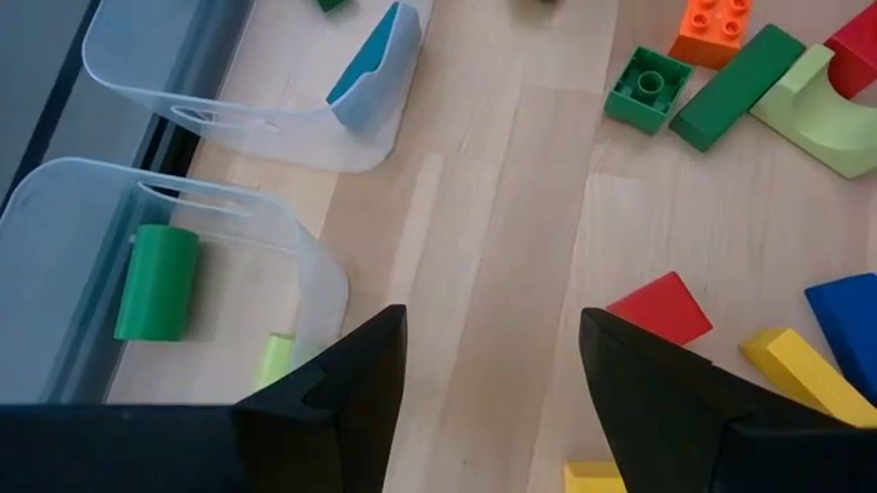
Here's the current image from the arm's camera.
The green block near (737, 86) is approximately 0.024 meters in width.
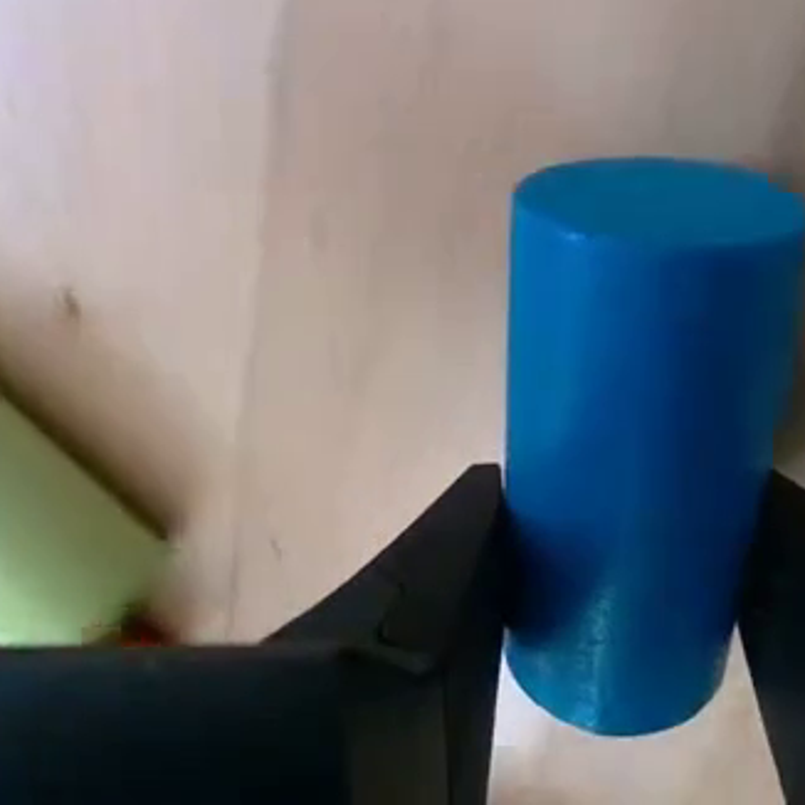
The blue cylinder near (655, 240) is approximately 0.027 meters in width.
